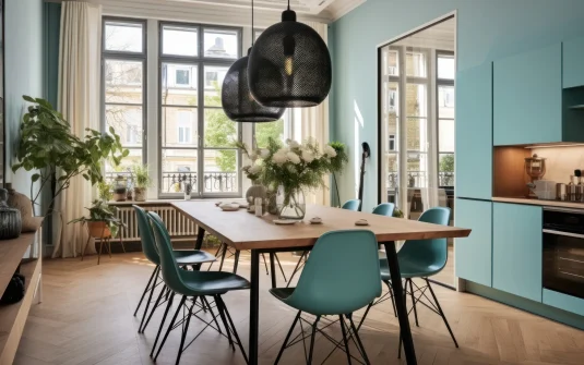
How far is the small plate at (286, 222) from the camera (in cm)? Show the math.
Opposite edges: (273, 221), (297, 221)
True size ≈ 15.7 cm
Apparent size = 297 − 273 = 24 px
Focal length ≈ 500 px
Depth = focal length × true size / apparent size = 500 × 15.7 / 24 = 327.1 cm
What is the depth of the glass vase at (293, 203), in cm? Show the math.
Opposite edges: (281, 185), (281, 218)
True size ≈ 21.9 cm
Apparent size = 218 − 185 = 33 px
Depth = focal length × true size / apparent size = 500 × 21.9 / 33 = 331.8 cm
